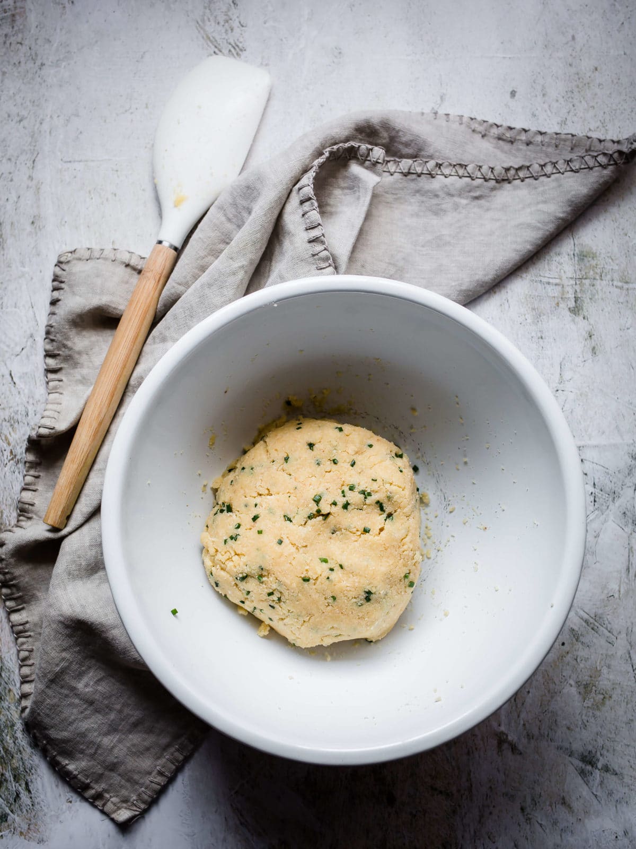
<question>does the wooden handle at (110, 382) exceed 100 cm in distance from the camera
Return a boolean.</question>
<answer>False</answer>
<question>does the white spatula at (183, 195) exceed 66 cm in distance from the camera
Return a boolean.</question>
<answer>False</answer>
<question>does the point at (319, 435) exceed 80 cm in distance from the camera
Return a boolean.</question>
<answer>False</answer>
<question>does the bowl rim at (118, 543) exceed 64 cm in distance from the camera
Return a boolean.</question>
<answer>False</answer>
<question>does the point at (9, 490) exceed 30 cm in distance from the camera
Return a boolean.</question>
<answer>True</answer>
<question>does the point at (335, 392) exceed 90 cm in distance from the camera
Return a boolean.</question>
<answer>False</answer>
